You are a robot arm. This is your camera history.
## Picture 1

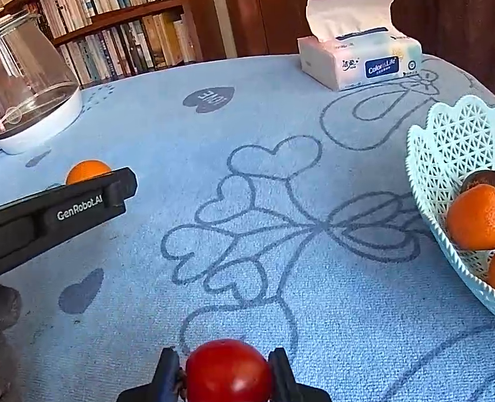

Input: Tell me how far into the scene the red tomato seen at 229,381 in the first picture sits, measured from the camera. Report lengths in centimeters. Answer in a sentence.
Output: The z-distance from the camera to the red tomato seen at 229,381 in the first picture is 9.9 cm.
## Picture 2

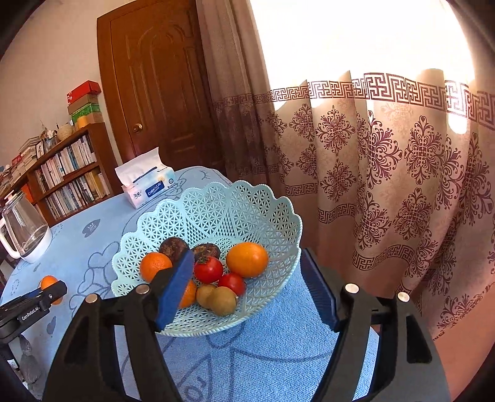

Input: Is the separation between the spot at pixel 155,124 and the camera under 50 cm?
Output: No
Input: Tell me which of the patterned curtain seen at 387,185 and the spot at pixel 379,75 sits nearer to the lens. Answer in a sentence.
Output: Of the patterned curtain seen at 387,185 and the spot at pixel 379,75, nearest the camera position is the spot at pixel 379,75.
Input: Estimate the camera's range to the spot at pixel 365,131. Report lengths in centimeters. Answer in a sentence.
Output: The spot at pixel 365,131 is at a depth of 35.6 cm.
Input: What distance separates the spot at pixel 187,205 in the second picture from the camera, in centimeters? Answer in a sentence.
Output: From the lens, the spot at pixel 187,205 in the second picture is about 27.5 cm away.
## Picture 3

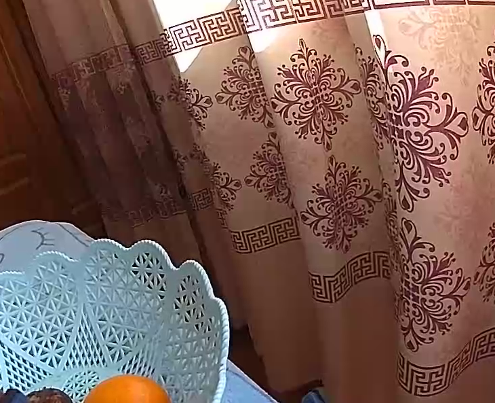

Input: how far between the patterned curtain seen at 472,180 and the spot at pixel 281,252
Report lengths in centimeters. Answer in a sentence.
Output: Taking depth into account, the patterned curtain seen at 472,180 and the spot at pixel 281,252 are 51.7 cm apart.
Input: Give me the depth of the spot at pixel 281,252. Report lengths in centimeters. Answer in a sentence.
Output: The spot at pixel 281,252 lies at roughly 81.4 cm from the camera.
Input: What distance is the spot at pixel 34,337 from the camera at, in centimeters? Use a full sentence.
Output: The camera's distance to the spot at pixel 34,337 comes out to 23.6 cm.
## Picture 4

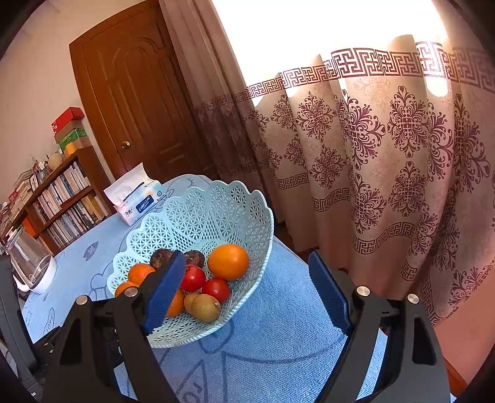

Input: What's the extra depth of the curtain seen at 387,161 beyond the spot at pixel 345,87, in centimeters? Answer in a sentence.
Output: The depth gap between the spot at pixel 345,87 and the farther curtain seen at 387,161 is 3.8 cm.
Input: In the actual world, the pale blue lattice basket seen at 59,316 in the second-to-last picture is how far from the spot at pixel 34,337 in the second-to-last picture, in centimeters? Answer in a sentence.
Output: A string stretched from the pale blue lattice basket seen at 59,316 in the second-to-last picture to the spot at pixel 34,337 in the second-to-last picture would measure 2.3 cm.
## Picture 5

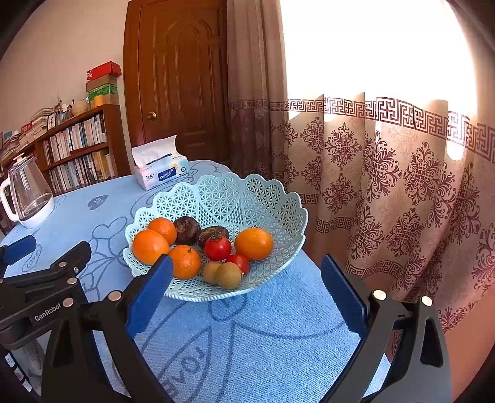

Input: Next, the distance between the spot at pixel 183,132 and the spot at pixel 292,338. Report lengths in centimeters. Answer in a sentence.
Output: A string stretched from the spot at pixel 183,132 to the spot at pixel 292,338 would measure 141.2 cm.
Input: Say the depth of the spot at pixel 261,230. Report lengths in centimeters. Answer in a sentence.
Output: The camera depth at the spot at pixel 261,230 is 21.2 cm.
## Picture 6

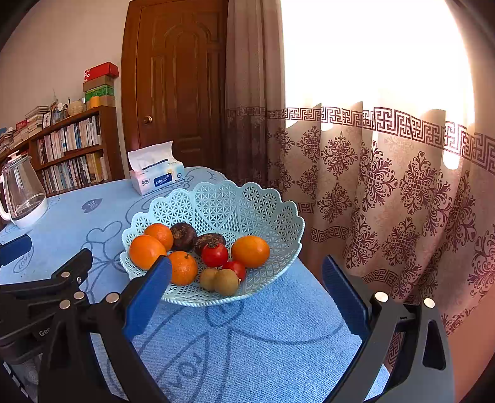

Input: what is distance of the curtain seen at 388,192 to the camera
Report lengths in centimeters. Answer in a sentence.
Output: Relative to the camera, the curtain seen at 388,192 sits at a depth of 31.0 cm.
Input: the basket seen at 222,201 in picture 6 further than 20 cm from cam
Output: Yes
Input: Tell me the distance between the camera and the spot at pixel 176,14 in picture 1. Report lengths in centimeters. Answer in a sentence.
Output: Along the camera's viewing axis, the spot at pixel 176,14 in picture 1 is 115.1 cm out.
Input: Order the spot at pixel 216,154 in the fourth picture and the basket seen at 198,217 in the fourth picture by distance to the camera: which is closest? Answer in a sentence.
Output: Of the spot at pixel 216,154 in the fourth picture and the basket seen at 198,217 in the fourth picture, the one in front from the camera's view is the basket seen at 198,217 in the fourth picture.
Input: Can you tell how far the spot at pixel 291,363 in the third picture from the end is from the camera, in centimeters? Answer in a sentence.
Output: The distance between the lens and the spot at pixel 291,363 in the third picture from the end is 10.3 cm.
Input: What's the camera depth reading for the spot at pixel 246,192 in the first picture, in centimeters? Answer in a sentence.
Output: In camera coordinates, the spot at pixel 246,192 in the first picture has a depth of 26.0 cm.
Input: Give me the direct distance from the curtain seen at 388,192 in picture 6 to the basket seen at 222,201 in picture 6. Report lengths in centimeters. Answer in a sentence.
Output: The straight-line distance between the curtain seen at 388,192 in picture 6 and the basket seen at 222,201 in picture 6 is 32.2 cm.
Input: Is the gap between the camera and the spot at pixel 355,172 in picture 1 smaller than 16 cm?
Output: No
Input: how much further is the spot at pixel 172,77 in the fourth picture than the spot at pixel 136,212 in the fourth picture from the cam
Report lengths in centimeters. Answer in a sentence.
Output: The difference in camera distance, the spot at pixel 172,77 in the fourth picture minus the spot at pixel 136,212 in the fourth picture, is 67.6 cm.
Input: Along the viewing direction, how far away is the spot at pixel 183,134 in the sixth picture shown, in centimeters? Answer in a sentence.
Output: In camera coordinates, the spot at pixel 183,134 in the sixth picture shown has a depth of 130.0 cm.
